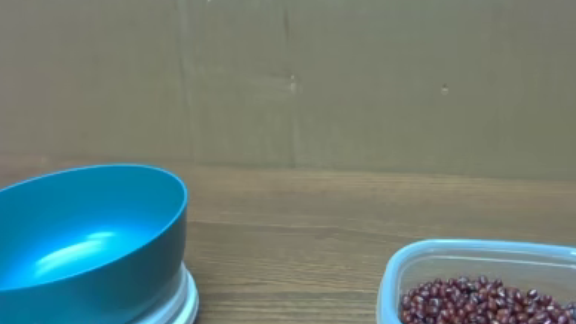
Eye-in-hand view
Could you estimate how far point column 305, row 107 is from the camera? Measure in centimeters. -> Roughly 62.7 centimeters.
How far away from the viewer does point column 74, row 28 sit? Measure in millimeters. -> It's 679 millimeters away.
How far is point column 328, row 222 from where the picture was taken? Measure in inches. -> Depth: 20.3 inches.
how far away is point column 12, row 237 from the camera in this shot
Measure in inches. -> Close to 15.4 inches.
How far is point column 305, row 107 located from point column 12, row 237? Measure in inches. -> Around 14.1 inches.
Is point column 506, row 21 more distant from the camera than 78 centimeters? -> no
